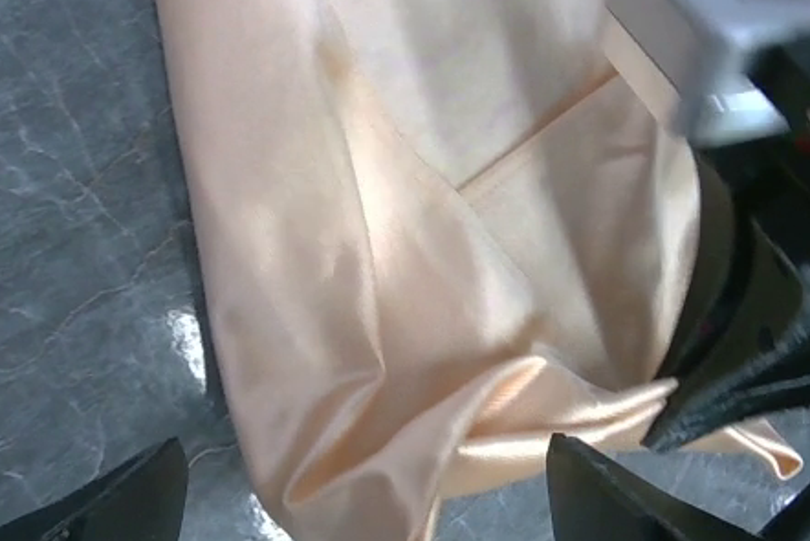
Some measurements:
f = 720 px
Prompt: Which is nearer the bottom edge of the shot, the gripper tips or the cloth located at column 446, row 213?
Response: The gripper tips

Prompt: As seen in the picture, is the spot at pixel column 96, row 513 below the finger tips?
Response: Yes

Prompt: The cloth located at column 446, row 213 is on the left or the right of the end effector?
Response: Right

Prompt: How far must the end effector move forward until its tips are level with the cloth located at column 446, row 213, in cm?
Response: 10.6 cm

